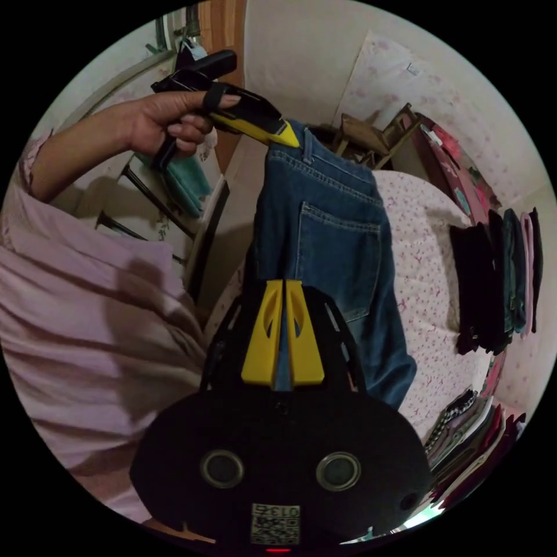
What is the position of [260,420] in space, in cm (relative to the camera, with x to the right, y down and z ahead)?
(-0.5, 4.4, 4.1)

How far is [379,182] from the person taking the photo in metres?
0.313

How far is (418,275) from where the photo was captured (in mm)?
295

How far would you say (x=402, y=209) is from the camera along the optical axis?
0.312 m

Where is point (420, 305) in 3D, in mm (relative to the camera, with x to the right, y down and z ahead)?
(336, 52, 288)

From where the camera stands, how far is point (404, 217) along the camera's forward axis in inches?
12.14

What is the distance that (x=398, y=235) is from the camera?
0.299 meters

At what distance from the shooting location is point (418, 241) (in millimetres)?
307

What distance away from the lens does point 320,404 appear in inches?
1.77

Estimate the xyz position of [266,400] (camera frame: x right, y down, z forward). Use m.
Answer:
(-0.004, 0.040, 0.047)

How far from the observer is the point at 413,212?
31.7cm

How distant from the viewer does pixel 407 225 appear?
30.7cm
